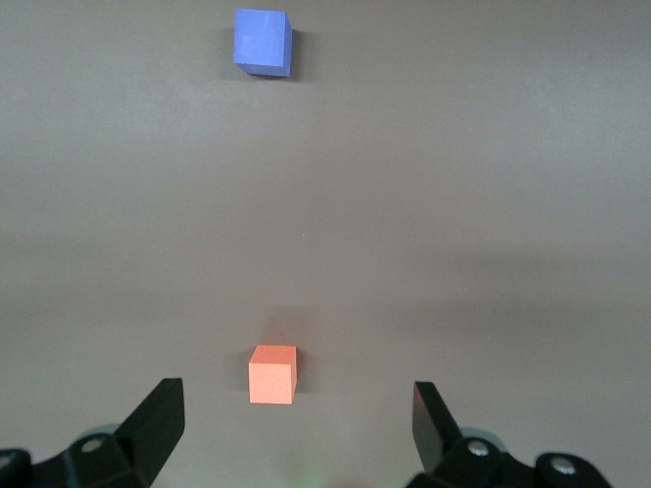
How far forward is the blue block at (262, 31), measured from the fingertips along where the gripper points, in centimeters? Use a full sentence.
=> The fingertips would come level with the blue block at (262, 31) after a forward move of 33.1 centimeters.
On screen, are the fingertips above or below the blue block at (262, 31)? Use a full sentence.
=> The fingertips appear below the blue block at (262, 31) in the photo.
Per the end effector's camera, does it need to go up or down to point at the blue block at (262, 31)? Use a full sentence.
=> In this camera frame, the fingers aim at the blue block at (262, 31) once they move up.
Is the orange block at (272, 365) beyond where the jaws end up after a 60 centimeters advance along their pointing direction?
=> nope
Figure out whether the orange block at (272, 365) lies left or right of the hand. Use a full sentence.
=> With the gripper as reference, the orange block at (272, 365) sits to the left.
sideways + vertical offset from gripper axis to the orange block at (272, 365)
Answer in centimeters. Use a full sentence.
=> To center the orange block at (272, 365) on the tool axis, the gripper moves 6.5 centimeters left and 15.6 centimeters down.
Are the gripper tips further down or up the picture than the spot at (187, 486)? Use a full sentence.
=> The gripper tips are further up in the picture.
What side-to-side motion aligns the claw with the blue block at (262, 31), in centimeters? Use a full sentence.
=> The left-right offset of the blue block at (262, 31) with respect to the end effector is 6.3 centimeters left.
